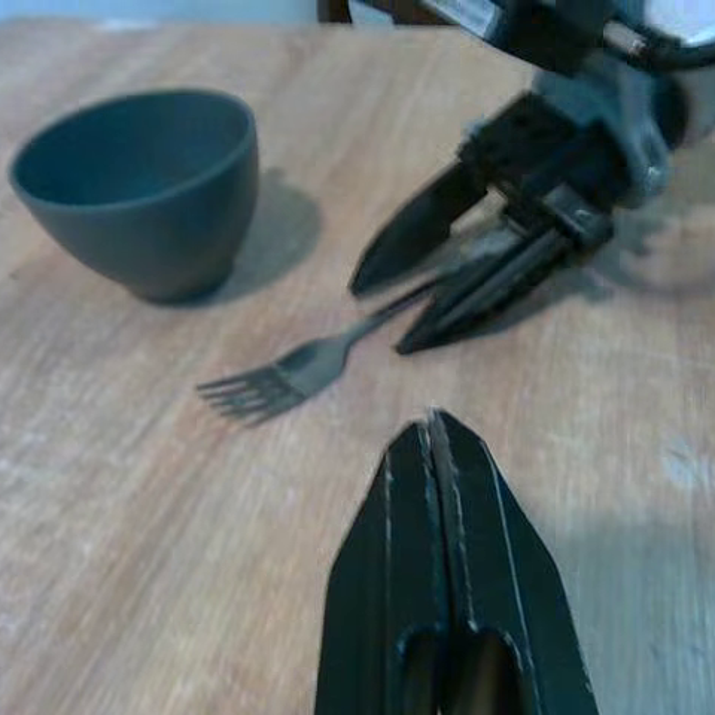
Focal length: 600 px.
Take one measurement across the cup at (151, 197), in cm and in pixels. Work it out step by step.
Physical span: about 8.3 cm
Edges: (27, 208), (257, 188)
Span in the image = sqrt((257 - 27)^2 + (208 - 188)^2) = 231 px
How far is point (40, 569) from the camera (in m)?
0.18
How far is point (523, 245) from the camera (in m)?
0.22
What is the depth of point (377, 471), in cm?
8.7
